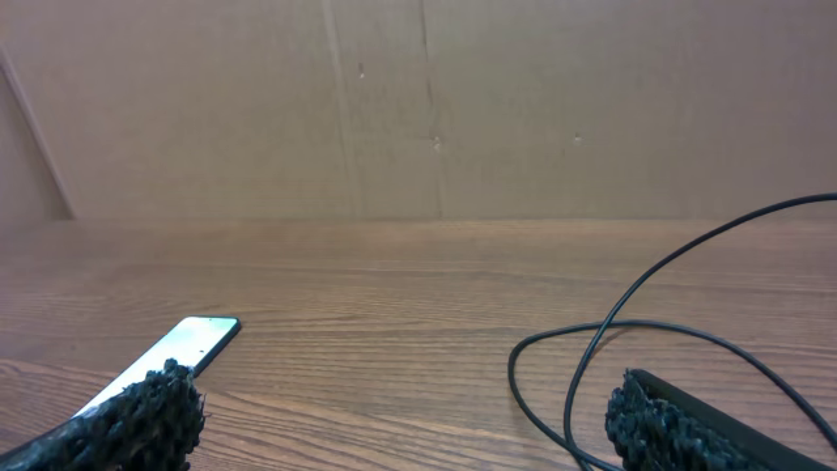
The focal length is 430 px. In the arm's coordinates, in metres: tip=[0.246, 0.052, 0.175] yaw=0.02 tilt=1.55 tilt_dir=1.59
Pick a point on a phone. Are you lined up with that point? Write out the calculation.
Phone: pixel (183, 347)
Where the gripper would land if lowered straight down: below the image
Gap right in the image ≈ -0.257 m
Gap up in the image ≈ 0.260 m
Image right, in the arm's axes = (cos(yaw), sin(yaw)) = (cos(0.02), sin(0.02)) = (1.000, 0.020)
Image up, in the arm's axes = (-sin(yaw), cos(yaw)) = (-0.020, 1.000)
Move = gap right × image right + gap up × image up = -0.257 × (1.000, 0.020) + 0.260 × (-0.020, 1.000) = (-0.262, 0.255) m
Goal = tip + move = (0.246, 0.052) + (-0.262, 0.255) = (-0.016, 0.307) m
Distance to move = √((-0.262)² + 0.255²) = 0.366 m
Lined up (within 0.02 m)? 0.366 ≥ 0.02, so no
